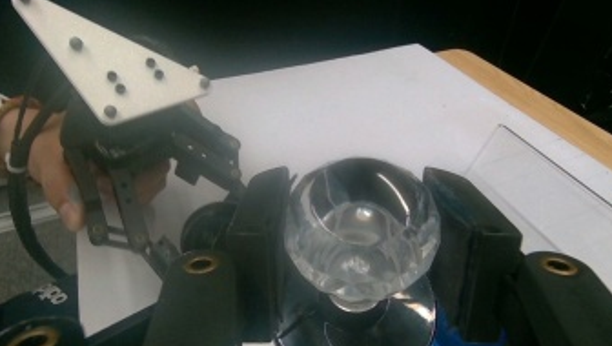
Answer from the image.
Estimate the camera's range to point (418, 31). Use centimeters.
141.0 centimeters
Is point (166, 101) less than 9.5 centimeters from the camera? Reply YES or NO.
NO
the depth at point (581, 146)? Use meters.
0.453 meters
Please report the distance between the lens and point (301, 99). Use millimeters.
489 millimeters
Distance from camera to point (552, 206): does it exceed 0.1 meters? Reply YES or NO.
YES
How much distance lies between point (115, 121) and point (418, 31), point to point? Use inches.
54.8 inches
